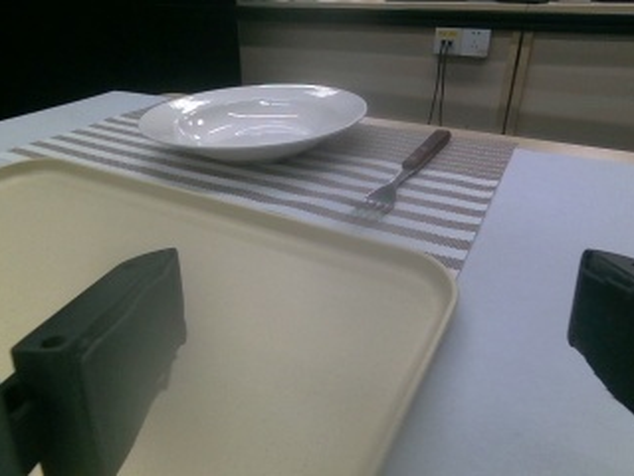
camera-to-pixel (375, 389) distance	16.5 centimetres.
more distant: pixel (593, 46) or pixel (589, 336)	Pixel (593, 46).
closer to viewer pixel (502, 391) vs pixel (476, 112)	Pixel (502, 391).
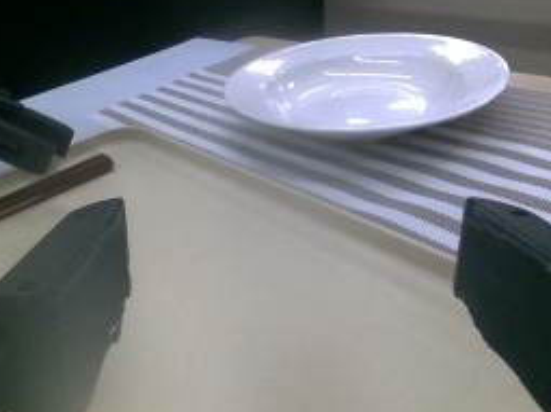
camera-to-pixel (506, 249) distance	7.5 centimetres.
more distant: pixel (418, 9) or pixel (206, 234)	Pixel (418, 9).
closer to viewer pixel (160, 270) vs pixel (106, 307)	Pixel (106, 307).
